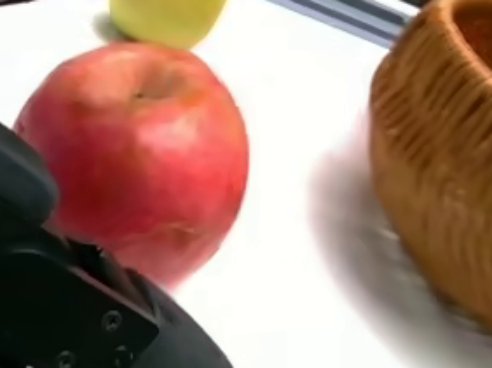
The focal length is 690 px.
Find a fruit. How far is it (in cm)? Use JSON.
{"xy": [168, 4], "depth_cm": 31.5}
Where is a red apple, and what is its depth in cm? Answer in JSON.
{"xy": [136, 129], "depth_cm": 16.9}
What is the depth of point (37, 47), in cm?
30.6
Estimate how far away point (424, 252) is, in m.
0.241
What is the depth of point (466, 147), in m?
0.215
